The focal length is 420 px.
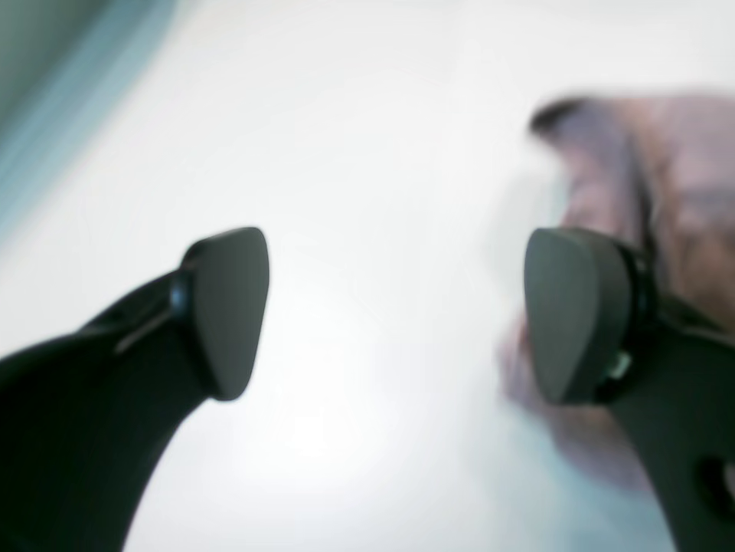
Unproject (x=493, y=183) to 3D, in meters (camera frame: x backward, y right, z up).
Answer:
(-0.253, 0.078, 0.057)

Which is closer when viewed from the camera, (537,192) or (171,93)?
(537,192)

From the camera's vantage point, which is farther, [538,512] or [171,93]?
[171,93]

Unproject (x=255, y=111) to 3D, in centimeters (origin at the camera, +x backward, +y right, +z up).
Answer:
(-33.8, -8.8, 13.0)

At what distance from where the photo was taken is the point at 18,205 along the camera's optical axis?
42.5 cm

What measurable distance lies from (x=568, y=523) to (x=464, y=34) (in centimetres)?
30.7

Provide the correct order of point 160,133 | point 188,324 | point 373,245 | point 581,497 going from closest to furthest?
point 188,324, point 581,497, point 373,245, point 160,133

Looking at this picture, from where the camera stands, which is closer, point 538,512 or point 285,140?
point 538,512

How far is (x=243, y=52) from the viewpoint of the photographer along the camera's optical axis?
361mm

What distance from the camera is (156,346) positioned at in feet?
0.242

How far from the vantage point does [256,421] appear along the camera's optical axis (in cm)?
26.6

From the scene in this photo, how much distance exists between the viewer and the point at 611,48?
0.249 metres

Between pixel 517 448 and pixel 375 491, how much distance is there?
0.267 feet

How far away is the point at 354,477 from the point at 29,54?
527 mm

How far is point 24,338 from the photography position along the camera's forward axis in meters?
0.368

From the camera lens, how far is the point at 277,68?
34.1 centimetres

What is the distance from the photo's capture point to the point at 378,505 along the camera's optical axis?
0.744 ft

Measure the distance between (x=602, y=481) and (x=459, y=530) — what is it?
76 mm

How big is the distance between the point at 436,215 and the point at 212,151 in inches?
7.71

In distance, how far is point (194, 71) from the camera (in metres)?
0.379

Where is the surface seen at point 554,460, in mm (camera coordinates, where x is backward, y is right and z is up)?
(-206, 97, -95)

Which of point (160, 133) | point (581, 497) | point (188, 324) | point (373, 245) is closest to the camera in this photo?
point (188, 324)

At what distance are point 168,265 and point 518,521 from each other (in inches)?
11.47
